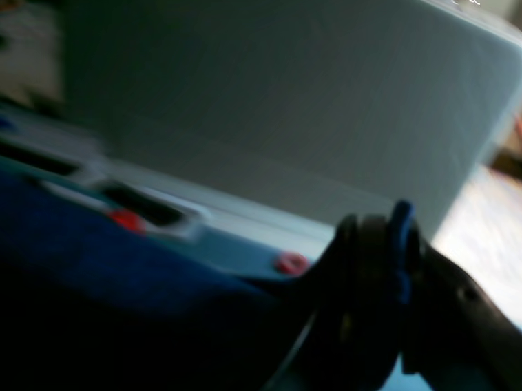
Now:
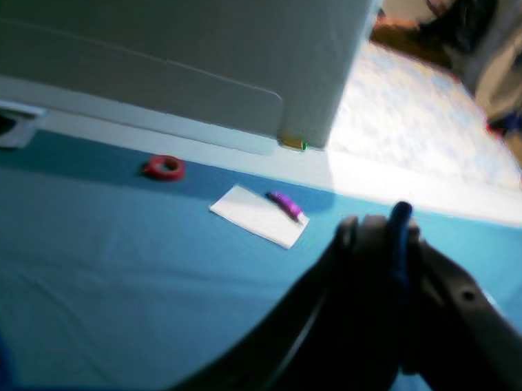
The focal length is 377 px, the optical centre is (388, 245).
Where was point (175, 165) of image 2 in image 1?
[300, 262]
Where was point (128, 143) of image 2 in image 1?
[264, 238]
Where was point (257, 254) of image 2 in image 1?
hidden
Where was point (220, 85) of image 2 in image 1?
[347, 194]
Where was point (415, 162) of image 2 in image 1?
[515, 275]
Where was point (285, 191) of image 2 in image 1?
hidden
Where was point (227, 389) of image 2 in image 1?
on the gripper
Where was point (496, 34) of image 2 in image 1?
out of view
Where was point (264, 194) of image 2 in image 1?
hidden
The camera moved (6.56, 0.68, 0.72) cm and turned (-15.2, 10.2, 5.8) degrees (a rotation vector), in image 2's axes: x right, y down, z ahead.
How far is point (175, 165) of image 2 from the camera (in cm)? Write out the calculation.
Same point in image 1: (300, 262)
Lens distortion: small
Corrected for the turn = (300, 262) rotated by (15.2, -10.2, -5.8) degrees = (219, 172)
Shift in x = 219 - 175 = 44 px
Pixels from centre = 219 - 388 = -169 px
Depth = (focal length × move right - pixels from centre × move ahead) / shift = (377 × 6.56 - (-169) × 0.72) / 44 = (2473.12 - (-121.68)) / 44 = 2594.8 / 44 = 59.0 cm
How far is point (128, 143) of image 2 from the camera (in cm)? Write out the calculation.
Same point in image 1: (264, 238)
Lens distortion: small
Corrected for the turn = (264, 238) rotated by (15.2, -10.2, -5.8) degrees = (172, 148)
Shift in x = 172 - 128 = 44 px
Pixels from centre = 172 - 388 = -216 px
Depth = (focal length × move right - pixels from centre × move ahead) / shift = (377 × 6.56 - (-216) × 0.72) / 44 = (2473.12 - (-155.52)) / 44 = 2628.64 / 44 = 59.7 cm
